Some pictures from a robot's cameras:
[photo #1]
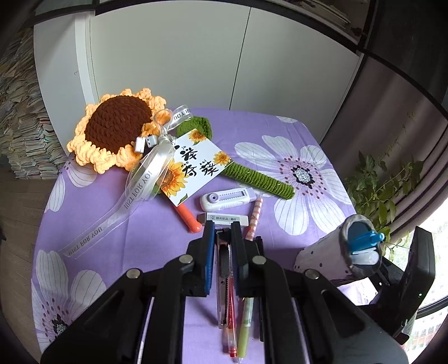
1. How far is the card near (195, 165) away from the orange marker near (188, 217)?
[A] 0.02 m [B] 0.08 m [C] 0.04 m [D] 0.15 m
B
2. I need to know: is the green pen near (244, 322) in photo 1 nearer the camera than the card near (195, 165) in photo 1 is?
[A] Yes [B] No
A
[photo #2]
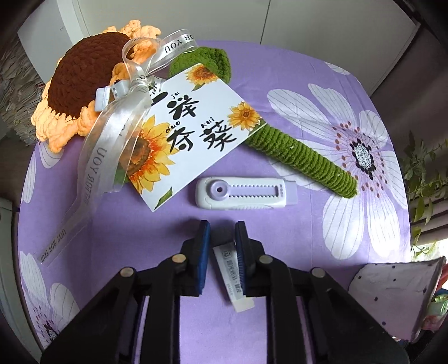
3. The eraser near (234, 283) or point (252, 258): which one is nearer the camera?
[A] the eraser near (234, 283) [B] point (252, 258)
B
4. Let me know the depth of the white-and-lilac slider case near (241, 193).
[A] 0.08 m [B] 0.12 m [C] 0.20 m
B
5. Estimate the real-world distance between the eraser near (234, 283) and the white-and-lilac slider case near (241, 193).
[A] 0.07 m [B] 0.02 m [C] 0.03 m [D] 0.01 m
A
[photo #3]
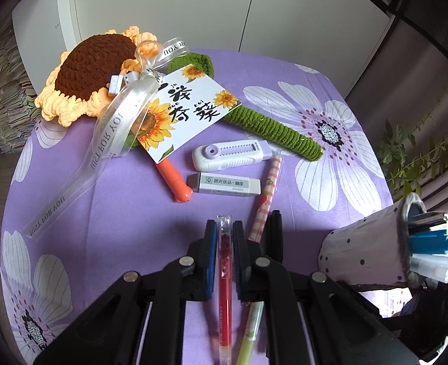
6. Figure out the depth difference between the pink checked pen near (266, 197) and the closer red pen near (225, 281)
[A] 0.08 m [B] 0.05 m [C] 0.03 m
B
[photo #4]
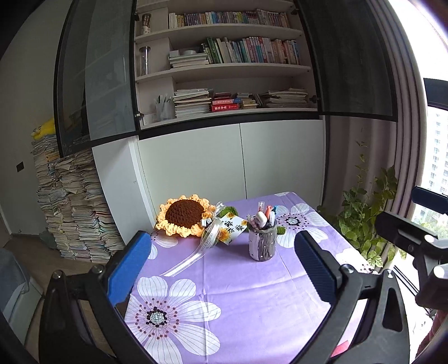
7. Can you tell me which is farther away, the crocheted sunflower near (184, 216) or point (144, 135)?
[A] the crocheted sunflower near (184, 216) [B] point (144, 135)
B
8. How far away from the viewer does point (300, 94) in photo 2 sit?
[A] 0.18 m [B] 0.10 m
A
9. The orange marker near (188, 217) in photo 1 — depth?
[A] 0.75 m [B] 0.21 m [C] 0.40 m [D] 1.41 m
B
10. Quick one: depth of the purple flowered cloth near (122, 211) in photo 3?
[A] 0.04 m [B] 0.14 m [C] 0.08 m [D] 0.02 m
B
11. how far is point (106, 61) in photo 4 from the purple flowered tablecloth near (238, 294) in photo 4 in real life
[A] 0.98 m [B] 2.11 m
A
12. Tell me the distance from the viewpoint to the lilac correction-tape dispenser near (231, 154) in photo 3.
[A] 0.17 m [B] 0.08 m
A
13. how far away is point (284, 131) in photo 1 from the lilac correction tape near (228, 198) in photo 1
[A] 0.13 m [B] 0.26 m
B
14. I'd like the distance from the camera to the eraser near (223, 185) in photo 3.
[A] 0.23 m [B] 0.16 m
B
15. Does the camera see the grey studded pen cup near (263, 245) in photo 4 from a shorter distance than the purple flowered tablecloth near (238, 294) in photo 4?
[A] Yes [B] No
B
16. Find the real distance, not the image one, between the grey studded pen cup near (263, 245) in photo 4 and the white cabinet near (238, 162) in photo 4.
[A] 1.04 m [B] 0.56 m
B
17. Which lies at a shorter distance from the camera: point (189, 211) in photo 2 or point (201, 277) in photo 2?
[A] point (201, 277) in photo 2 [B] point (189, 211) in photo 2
A
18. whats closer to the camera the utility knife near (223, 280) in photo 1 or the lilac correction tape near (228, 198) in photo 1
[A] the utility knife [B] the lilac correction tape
A
